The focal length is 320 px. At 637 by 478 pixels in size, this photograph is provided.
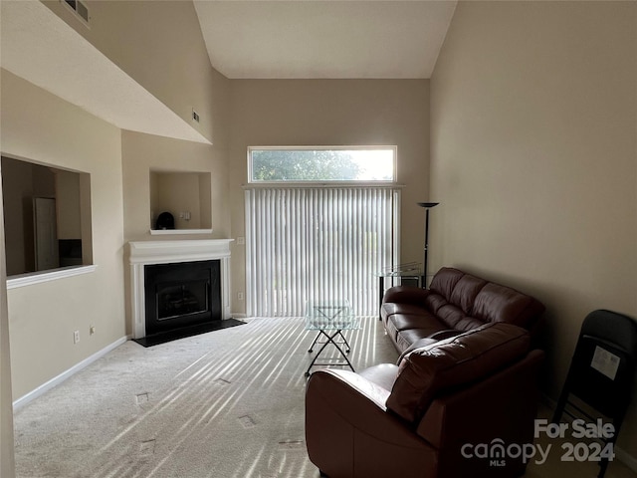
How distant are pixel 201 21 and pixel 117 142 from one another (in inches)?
76.5

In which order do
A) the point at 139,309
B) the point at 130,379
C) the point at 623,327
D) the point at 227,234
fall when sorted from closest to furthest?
the point at 623,327, the point at 130,379, the point at 139,309, the point at 227,234

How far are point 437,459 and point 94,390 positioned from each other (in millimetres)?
2957

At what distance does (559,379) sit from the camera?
2395 mm

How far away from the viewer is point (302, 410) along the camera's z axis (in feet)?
8.09

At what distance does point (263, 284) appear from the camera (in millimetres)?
5098

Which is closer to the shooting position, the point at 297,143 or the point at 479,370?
the point at 479,370

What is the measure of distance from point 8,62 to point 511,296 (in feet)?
13.7

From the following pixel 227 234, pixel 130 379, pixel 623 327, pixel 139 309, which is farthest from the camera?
pixel 227 234

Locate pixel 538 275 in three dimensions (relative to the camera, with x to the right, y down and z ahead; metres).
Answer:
(1.80, 0.30, 2.60)

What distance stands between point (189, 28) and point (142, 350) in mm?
3928

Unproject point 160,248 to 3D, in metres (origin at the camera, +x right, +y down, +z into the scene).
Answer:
(-2.13, 0.13, 4.29)

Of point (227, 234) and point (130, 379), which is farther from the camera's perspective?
point (227, 234)

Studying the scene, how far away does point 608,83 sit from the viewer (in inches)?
75.5

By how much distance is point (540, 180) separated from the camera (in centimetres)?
255

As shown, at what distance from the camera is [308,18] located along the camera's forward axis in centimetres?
415

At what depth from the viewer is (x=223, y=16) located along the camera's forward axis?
4.12 m

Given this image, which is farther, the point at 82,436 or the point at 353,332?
the point at 353,332

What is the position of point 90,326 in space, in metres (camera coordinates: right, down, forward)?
(-2.49, 0.95, 3.46)

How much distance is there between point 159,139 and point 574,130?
4488 mm

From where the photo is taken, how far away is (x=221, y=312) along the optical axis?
16.1 feet

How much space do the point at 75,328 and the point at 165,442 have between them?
1.91 metres

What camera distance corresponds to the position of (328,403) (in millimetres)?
1677
